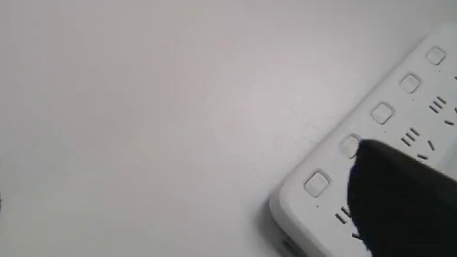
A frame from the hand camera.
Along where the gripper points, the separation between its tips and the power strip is 0.223 m.
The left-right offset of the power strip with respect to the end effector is 0.191 m right.
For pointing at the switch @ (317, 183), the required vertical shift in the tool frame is down.
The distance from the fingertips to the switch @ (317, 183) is 0.221 m.
